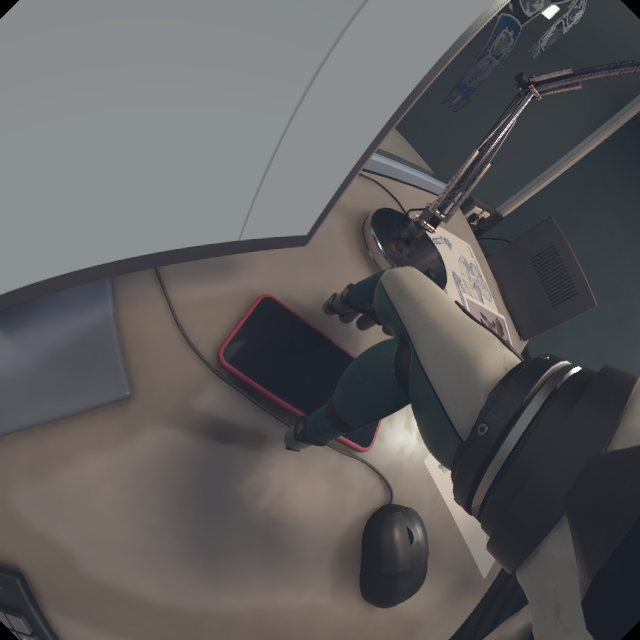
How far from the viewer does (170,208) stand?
0.085 metres

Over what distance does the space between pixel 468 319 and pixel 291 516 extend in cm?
17.5

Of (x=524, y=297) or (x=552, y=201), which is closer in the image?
(x=524, y=297)

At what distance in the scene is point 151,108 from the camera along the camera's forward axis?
4.6 centimetres

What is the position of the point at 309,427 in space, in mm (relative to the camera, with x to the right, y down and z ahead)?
(-6, 59, 138)

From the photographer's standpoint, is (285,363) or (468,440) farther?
(285,363)

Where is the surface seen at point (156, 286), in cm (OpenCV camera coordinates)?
(-12.6, -2.6, 17.6)

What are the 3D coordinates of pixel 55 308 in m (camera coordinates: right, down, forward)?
(-0.185, -0.008, 0.119)

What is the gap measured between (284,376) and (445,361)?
0.134 m

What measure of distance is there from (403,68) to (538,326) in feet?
3.842

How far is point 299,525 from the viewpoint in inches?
6.05

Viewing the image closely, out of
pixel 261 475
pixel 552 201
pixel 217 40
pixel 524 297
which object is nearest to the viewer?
pixel 217 40

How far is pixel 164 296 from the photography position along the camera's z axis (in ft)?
0.579

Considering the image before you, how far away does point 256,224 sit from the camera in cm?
12.1

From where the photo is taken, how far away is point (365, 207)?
14.38 inches

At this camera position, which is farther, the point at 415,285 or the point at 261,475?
the point at 261,475

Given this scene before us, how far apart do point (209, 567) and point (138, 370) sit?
14.5 centimetres

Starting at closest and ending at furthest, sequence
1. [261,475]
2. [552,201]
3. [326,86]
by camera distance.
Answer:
1. [326,86]
2. [261,475]
3. [552,201]

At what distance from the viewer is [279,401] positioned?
7.11 inches

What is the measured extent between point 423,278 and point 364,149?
6.7cm

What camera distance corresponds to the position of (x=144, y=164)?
61mm

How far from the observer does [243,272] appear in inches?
8.65

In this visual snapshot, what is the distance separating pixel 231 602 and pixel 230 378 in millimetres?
175
